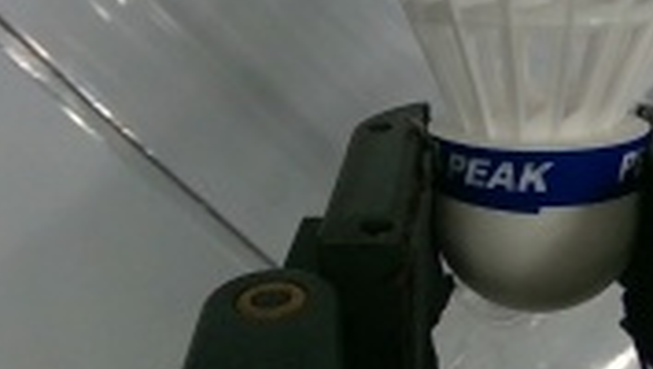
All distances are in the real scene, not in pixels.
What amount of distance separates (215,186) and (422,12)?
105 mm

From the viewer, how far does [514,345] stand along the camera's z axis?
0.177 meters

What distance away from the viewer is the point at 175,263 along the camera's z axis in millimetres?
186

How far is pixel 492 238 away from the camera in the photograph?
90 millimetres

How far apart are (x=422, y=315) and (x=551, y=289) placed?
19 mm

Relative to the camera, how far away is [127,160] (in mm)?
185

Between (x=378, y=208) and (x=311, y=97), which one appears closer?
(x=378, y=208)

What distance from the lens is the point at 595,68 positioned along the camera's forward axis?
0.083 m

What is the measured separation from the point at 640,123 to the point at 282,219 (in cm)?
10.3

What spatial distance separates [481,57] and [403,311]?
1.11 inches

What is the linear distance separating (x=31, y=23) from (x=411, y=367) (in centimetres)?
13.7

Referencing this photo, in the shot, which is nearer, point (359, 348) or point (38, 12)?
point (359, 348)

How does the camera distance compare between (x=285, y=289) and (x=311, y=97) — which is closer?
(x=285, y=289)

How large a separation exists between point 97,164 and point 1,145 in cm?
2.1

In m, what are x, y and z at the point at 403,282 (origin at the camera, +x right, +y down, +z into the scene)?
(0.008, 0.009, 0.076)

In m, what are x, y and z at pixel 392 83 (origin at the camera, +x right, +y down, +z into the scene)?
(0.015, -0.022, 0.175)

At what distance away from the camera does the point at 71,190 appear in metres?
0.187

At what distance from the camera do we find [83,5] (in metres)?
0.181

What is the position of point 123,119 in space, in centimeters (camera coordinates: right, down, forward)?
(-4.3, -1.4, 18.3)

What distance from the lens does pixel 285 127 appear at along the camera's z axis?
179 mm

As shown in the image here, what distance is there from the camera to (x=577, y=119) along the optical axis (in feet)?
0.282
